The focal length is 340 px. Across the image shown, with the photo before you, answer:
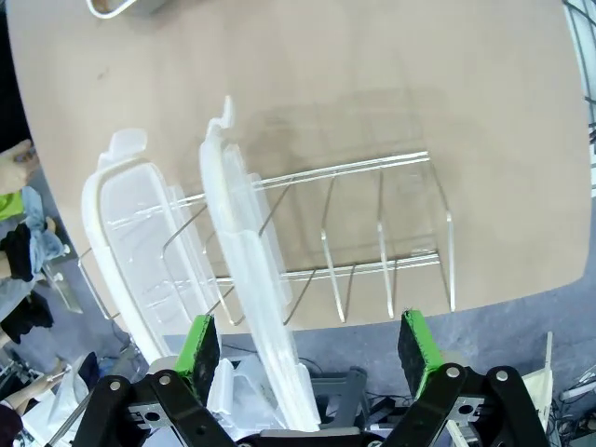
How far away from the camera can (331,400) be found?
1647 mm

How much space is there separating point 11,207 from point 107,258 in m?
2.207

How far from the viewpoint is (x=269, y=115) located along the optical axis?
26.3cm

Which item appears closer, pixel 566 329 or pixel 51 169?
pixel 51 169

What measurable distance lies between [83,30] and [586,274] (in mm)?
1662

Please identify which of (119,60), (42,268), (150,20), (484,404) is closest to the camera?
(484,404)

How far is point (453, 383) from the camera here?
3.36 inches

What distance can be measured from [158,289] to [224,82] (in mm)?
248

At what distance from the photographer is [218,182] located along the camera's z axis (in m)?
0.131

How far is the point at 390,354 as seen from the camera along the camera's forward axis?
1453mm

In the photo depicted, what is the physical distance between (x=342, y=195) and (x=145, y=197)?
0.661ft

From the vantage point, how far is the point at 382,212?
0.272 metres

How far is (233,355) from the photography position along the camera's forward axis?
5.783 ft

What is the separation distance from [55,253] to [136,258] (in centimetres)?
181.6

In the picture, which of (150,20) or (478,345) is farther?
(478,345)

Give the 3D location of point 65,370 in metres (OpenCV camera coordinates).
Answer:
(-2.344, 1.475, 2.609)

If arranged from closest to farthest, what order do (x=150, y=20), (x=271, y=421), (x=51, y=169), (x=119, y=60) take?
1. (x=150, y=20)
2. (x=119, y=60)
3. (x=51, y=169)
4. (x=271, y=421)

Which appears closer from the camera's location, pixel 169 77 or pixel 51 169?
pixel 169 77

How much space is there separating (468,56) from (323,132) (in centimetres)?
12.9

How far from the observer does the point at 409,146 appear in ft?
0.808

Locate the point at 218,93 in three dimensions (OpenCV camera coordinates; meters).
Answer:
(-0.067, -0.110, 0.265)

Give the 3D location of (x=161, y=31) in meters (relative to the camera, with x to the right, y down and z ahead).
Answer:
(-0.122, -0.173, 0.252)

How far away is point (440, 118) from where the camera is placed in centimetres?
23.1
